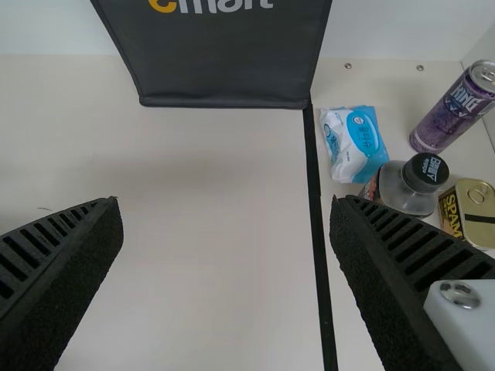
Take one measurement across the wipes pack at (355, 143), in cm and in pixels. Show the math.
True span ≈ 8.4 cm
Edge pixels: (327, 150), (381, 138)
Span in the image = √((381 - 327)² + (150 - 138)²) = 55 px
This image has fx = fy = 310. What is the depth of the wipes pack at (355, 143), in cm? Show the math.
Depth = focal length · true span / span in the image = 310 · 8.4 / 55 = 47.3 cm
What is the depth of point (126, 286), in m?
0.408
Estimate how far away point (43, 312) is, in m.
0.066
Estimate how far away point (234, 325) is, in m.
0.391
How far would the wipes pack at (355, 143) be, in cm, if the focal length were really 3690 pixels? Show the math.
Depth = focal length · true span / span in the image = 3690 · 8.4 / 55 = 563.6 cm
